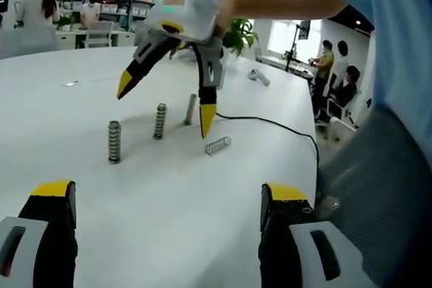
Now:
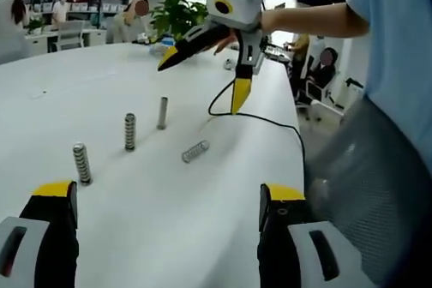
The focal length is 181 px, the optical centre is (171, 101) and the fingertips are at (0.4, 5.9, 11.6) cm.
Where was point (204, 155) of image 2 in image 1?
[226, 151]
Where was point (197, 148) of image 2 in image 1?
[220, 143]
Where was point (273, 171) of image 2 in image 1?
[288, 172]
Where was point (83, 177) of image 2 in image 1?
[112, 156]
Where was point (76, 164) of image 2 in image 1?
[109, 141]
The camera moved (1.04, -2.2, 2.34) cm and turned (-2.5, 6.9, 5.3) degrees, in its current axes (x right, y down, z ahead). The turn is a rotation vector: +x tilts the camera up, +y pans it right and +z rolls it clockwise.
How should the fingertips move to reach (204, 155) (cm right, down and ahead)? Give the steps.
In image 1: (226, 151)
Lens distortion: small
Corrected for the turn = (226, 151) rotated by (2.5, -6.9, -5.3) degrees = (206, 137)
Parallax in y = 137 - 155 = -18 px
Pixels from centre = 137 - 101 = 36 px
Depth = (focal length * move down - pixels from centre * move ahead) / parallax = (181 * (-2.2) - 36 * 2.34) / (-18) = (-398.2 - 84.24) / (-18) = -482.44 / (-18) = 26.8 cm
Right of the camera ~ 5.1 cm
Down from the camera ~ 8.4 cm
Offset = (right, down, depth) - fingertips = (5.1, 8.4, 26.8) - (0.4, 5.9, 11.6) = (4.7, 2.5, 15.2) cm
Between the fingers? no
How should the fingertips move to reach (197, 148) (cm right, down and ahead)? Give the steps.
In image 1: (220, 143)
Lens distortion: small
Corrected for the turn = (220, 143) rotated by (2.5, -6.9, -5.3) degrees = (200, 130)
Parallax in y = 130 - 148 = -18 px
Pixels from centre = 130 - 101 = 29 px
Depth = (focal length * move down - pixels from centre * move ahead) / parallax = (181 * (-2.2) - 29 * 2.34) / (-18) = (-398.2 - 67.86) / (-18) = -466.06 / (-18) = 25.9 cm
Right of the camera ~ 3.8 cm
Down from the camera ~ 7.0 cm
Offset = (right, down, depth) - fingertips = (3.8, 7.0, 25.9) - (0.4, 5.9, 11.6) = (3.4, 1.1, 14.3) cm
Between the fingers? no
